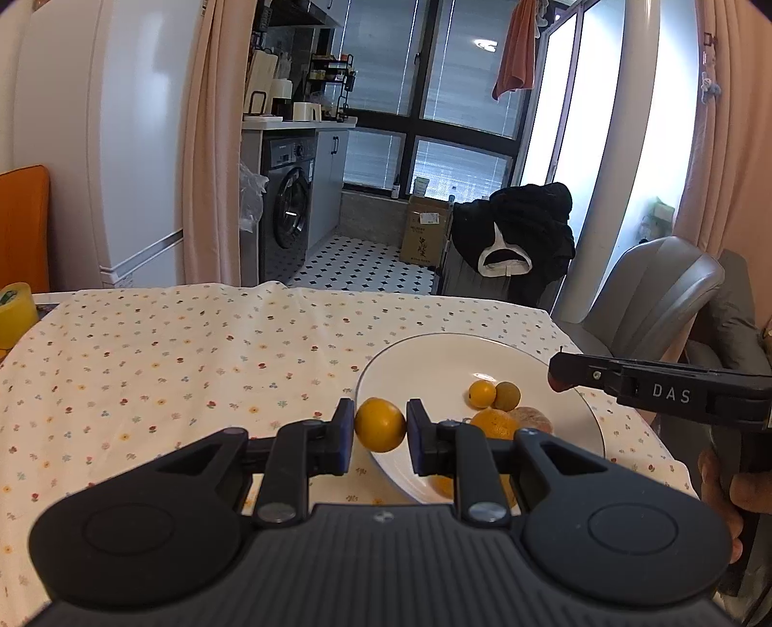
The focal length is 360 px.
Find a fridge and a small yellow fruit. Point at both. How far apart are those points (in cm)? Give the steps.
Fridge: at (105, 138), depth ~ 56.0 cm
Small yellow fruit: at (379, 423), depth ~ 13.3 cm
Gap in the image plane ~ 79.0 cm
Depth gap = 56.0 - 13.3 = 42.7 cm
Straight-line distance = sqrt(gap in the image plane**2 + depth gap**2) = sqrt(79.0**2 + 42.7**2) = 89.8 cm
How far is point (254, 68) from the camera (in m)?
1.162
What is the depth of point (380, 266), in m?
2.369
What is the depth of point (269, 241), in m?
1.631
